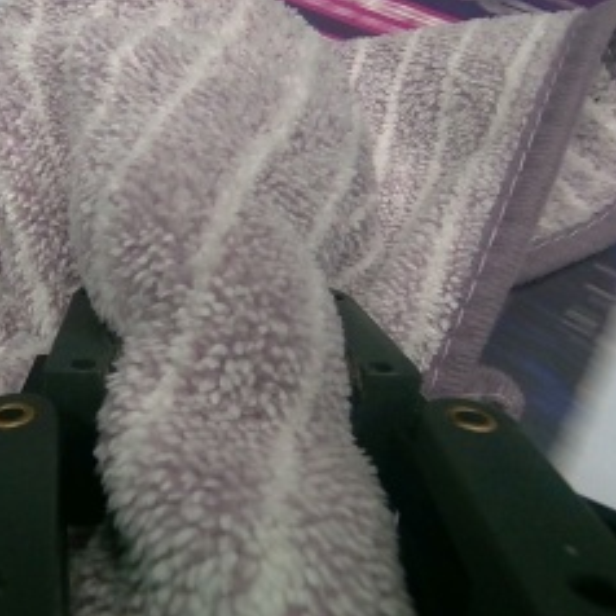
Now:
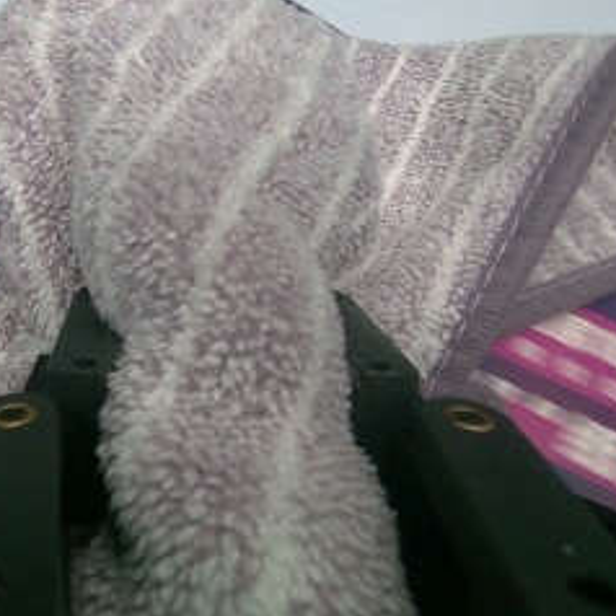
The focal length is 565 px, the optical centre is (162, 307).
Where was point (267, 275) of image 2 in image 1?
moved
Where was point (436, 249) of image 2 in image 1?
moved
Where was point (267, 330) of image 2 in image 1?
moved
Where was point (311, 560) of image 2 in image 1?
on the gripper
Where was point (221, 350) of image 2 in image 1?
moved
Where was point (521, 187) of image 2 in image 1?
moved
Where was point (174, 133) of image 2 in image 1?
moved
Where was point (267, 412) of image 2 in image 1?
moved
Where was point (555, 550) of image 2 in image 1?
on the gripper
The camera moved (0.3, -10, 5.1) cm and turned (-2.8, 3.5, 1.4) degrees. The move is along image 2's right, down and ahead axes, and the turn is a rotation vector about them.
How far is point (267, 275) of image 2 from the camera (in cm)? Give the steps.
In image 1: it moved, so can't triangulate
Estimated depth ≈ 7.3 cm
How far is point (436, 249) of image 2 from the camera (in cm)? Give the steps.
In image 1: it moved, so can't triangulate
Estimated depth ≈ 10.3 cm
